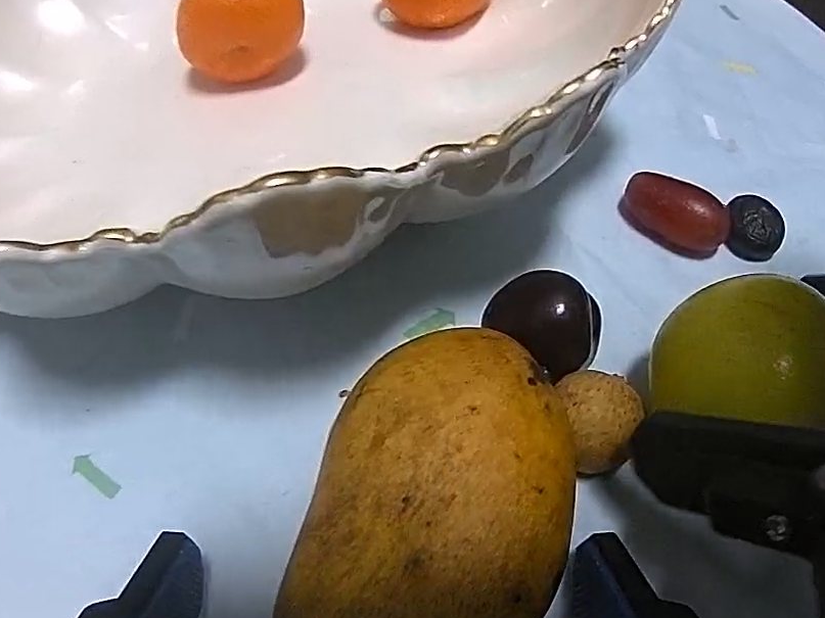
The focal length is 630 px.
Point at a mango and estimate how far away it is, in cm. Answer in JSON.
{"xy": [430, 552], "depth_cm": 9.6}
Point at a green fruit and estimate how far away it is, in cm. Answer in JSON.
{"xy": [753, 349], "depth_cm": 10.2}
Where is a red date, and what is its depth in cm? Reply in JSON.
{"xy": [669, 210], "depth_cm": 16.2}
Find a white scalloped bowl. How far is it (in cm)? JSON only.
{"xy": [33, 146], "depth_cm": 19.3}
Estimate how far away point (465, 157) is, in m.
0.105
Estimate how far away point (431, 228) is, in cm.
17.2
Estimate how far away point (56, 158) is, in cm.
18.9
